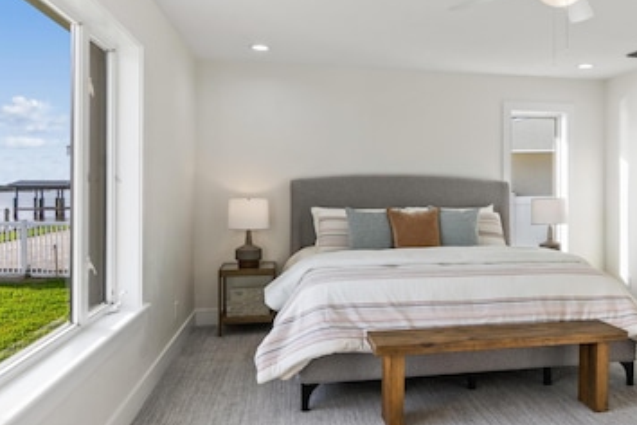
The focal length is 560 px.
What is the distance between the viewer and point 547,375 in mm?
3312

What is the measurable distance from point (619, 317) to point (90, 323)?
2886 mm

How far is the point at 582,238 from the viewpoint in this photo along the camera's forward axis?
18.1 ft

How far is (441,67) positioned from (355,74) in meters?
0.82

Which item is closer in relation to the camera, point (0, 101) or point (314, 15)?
point (0, 101)

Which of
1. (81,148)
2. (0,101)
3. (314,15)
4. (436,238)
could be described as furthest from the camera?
(436,238)

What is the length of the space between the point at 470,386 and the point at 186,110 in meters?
3.12

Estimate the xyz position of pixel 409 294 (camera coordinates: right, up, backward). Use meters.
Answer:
(0.54, -0.48, -3.23)

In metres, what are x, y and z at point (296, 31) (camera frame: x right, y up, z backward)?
(-0.14, 1.32, -4.21)

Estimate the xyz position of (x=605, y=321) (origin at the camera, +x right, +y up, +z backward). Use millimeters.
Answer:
(1717, -654, -3129)

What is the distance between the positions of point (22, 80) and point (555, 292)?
2.83 m

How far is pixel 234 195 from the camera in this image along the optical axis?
5352 millimetres

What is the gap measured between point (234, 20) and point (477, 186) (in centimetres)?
271

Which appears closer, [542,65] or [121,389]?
[121,389]

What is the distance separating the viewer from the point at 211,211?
5.34 m

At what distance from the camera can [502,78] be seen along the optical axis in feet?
17.8

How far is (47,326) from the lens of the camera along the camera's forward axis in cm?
260

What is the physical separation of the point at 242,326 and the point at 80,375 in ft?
9.36

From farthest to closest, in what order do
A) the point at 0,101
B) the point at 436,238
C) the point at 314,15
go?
the point at 436,238 > the point at 314,15 > the point at 0,101

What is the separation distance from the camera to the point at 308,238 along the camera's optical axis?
205 inches

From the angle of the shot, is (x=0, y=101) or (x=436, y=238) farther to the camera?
(x=436, y=238)

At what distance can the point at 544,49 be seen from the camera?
14.3 ft

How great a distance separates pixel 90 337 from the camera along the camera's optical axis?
274 cm
